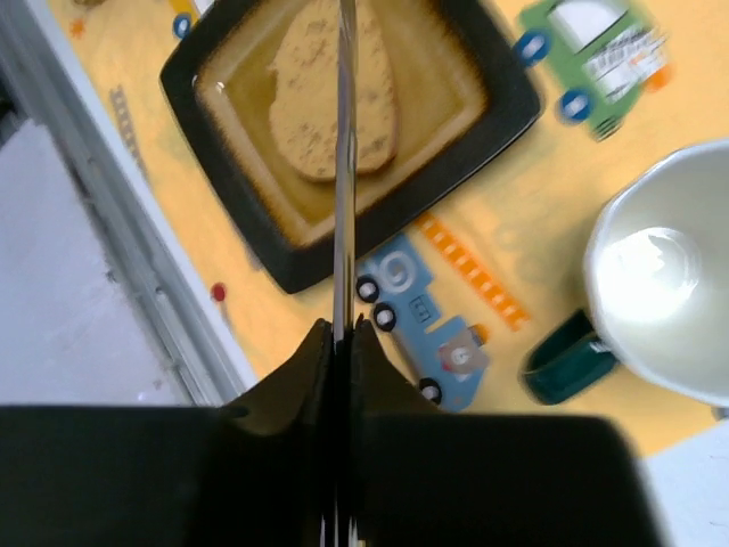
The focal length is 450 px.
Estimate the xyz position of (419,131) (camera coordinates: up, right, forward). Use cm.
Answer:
(9.0, 3.3, 27.0)

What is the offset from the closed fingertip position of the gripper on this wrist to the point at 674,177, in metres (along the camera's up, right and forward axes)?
(0.052, 0.114, 0.004)

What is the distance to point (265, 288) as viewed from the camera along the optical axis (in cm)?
31.8

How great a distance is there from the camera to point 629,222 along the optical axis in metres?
0.22

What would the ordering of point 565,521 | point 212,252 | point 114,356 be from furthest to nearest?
point 114,356 > point 212,252 > point 565,521

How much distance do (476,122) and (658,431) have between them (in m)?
0.20

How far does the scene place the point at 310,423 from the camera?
0.246 ft

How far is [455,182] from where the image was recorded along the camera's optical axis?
0.25 meters

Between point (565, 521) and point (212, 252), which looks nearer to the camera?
point (565, 521)

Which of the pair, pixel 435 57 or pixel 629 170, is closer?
pixel 629 170

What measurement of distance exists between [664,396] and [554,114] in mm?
167

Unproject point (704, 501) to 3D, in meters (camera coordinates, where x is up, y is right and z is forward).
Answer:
(-0.118, 0.181, 0.236)

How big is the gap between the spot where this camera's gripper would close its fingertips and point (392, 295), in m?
0.14

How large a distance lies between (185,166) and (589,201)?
0.28 metres

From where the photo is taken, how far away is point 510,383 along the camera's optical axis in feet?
0.87

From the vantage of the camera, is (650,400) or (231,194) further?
(231,194)

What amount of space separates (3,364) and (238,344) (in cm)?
25.9

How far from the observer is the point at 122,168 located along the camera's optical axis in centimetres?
35.8

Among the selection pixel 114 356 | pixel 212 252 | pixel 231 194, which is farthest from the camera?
pixel 114 356

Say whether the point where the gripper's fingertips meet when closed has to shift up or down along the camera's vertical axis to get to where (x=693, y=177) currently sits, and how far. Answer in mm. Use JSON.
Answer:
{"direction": "up", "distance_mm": 52}

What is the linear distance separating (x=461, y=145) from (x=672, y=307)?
136mm

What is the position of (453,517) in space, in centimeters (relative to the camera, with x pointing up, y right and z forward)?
(-1.6, 0.6, 2.9)

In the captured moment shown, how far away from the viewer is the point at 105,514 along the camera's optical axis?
2.9 centimetres

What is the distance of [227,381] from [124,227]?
0.15m

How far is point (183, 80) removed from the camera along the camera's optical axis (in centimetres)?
31.0

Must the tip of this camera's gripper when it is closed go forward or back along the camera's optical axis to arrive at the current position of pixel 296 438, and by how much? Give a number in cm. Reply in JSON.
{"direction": "back", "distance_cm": 8.7}

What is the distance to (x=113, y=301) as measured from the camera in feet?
1.20
